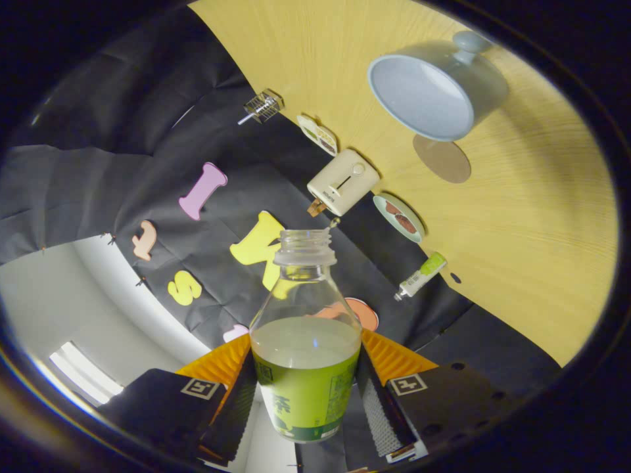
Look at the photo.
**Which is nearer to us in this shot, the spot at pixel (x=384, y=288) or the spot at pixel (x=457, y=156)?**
the spot at pixel (x=457, y=156)

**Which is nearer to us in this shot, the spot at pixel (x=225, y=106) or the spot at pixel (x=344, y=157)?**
the spot at pixel (x=344, y=157)

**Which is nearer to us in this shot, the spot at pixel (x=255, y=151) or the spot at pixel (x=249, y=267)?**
the spot at pixel (x=255, y=151)

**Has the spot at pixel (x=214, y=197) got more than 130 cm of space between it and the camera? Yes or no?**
no

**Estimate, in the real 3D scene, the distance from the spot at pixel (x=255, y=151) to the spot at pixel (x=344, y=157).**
49.5 cm

